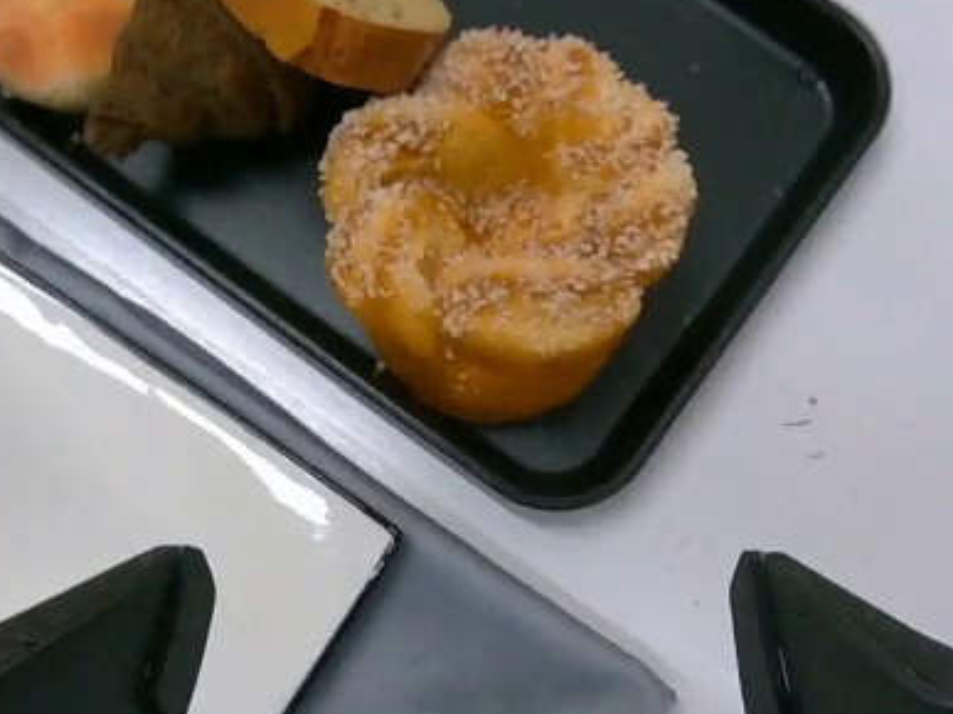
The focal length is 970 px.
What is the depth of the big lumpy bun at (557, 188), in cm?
31.5
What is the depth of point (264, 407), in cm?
35.9
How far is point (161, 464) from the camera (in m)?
0.350
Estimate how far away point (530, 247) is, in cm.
30.3
